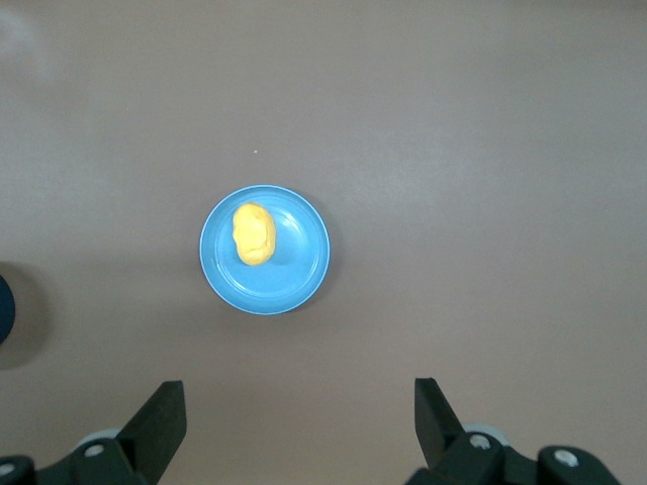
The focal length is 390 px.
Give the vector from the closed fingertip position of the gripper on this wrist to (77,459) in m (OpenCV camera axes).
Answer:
(-0.053, -0.004, -0.064)

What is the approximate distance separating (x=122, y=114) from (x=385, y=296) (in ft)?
1.645

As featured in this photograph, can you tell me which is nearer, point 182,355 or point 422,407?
point 422,407

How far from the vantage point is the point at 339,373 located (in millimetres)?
631

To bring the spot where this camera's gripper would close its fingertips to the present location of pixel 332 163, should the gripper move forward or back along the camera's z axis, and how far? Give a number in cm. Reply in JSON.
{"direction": "forward", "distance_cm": 44.4}

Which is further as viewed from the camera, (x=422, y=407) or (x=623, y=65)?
(x=623, y=65)

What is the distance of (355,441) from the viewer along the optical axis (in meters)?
0.640

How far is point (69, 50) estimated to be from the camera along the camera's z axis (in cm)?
60.0

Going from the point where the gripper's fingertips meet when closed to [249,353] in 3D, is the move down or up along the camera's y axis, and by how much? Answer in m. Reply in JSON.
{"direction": "down", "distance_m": 0.117}

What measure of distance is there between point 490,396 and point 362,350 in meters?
0.223

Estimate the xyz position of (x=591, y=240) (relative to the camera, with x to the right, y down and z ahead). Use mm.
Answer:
(418, -5, 609)

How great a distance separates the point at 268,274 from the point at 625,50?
25.24 inches

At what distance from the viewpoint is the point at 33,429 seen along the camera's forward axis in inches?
25.47

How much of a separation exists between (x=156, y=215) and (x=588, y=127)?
0.687 meters

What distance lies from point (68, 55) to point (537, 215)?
0.772 metres

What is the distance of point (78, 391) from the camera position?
0.641 m

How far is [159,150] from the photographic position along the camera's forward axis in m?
0.610

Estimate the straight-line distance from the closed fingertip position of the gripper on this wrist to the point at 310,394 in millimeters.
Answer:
506

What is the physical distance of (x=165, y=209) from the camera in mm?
616

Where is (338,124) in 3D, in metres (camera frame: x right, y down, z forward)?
(0.019, -0.184, 0.603)

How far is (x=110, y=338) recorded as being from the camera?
634mm

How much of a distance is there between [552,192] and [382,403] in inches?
16.92

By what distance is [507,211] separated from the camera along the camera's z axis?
60.9 centimetres

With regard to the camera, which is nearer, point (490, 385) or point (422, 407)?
point (422, 407)

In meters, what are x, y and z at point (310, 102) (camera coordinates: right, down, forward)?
(-0.023, -0.218, 0.601)
